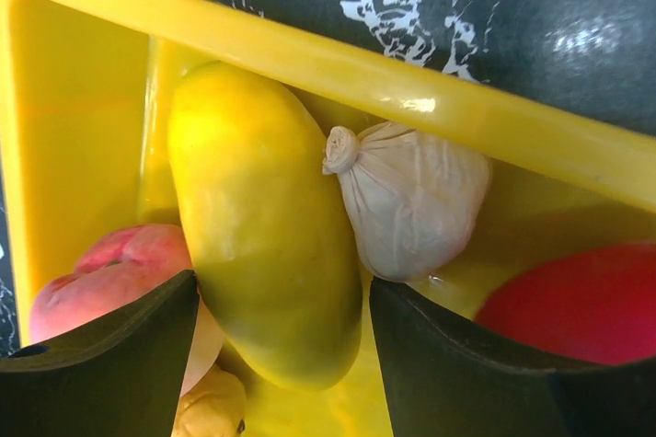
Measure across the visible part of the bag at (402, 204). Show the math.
True size ≈ 3.9 cm
Opposite edges: (340, 182), (472, 230)
Size in pixels = √((472 − 340)² + (230 − 182)²) = 140 px
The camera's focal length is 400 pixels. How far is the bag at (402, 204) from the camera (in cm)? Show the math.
Distance = focal length × true size / size in pixels = 400 × 3.9 / 140 = 11.1 cm
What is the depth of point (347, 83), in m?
0.09
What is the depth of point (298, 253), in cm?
12.2
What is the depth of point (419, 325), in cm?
9.4
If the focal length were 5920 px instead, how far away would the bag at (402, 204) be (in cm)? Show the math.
Distance = focal length × true size / size in pixels = 5920 × 3.9 / 140 = 164.9 cm
